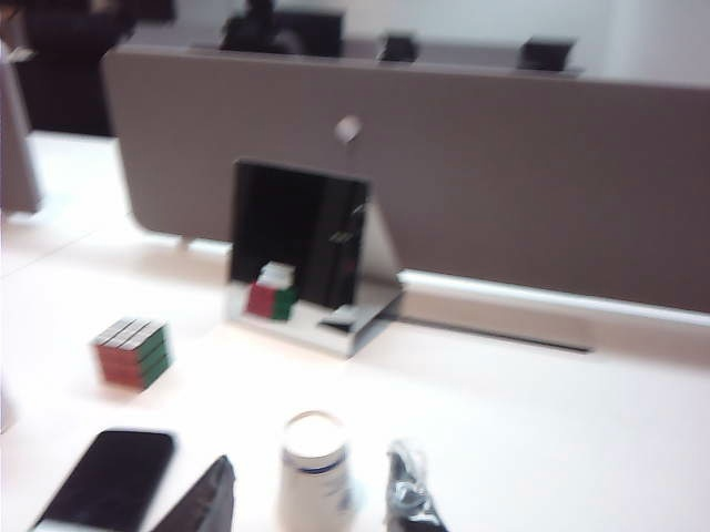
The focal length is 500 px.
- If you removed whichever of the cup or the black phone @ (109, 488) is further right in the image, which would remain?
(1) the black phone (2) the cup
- 1
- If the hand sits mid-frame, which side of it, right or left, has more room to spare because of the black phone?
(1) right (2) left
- 1
